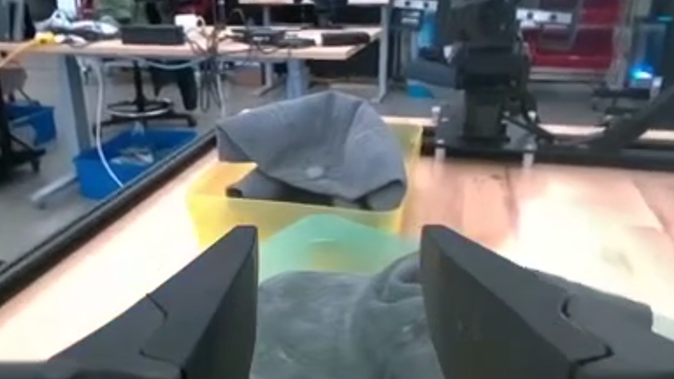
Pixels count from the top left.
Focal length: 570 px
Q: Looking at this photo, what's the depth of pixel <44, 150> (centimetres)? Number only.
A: 346.5
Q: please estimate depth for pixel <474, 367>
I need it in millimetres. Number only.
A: 85
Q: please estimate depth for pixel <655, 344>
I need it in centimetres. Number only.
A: 6.6
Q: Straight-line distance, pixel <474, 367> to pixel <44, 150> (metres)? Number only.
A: 3.879
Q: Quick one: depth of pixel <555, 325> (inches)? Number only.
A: 2.7
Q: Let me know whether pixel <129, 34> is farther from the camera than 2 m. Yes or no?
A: Yes
